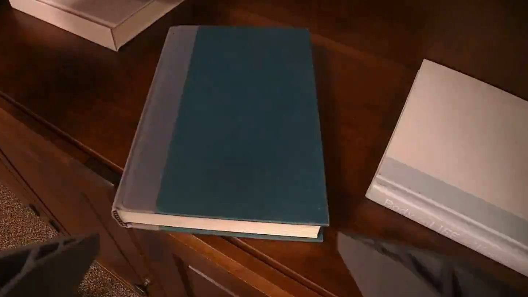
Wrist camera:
Looking at a transparency of this image from its reverse side, is the white book at pixel <481, 166> to the right or left?
Answer:
left
Sweeping the white book at pixel <481, 166> away from the blue book at pixel <226, 159> means moving it which way in the image, left or right?
Answer:
right
